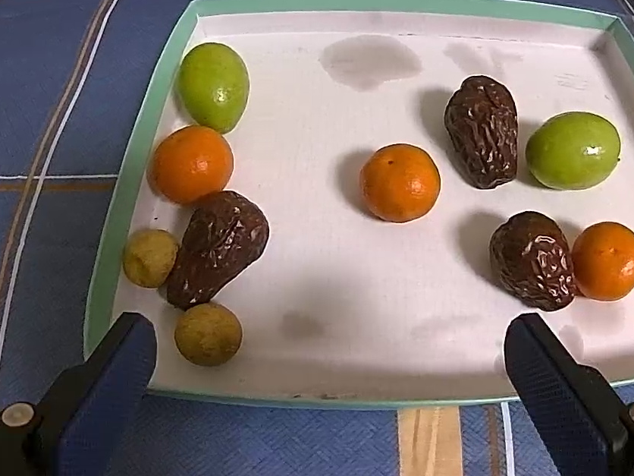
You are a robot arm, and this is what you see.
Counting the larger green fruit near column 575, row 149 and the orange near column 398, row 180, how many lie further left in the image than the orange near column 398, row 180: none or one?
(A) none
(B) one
A
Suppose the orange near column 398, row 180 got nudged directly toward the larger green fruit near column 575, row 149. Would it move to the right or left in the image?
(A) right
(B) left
A
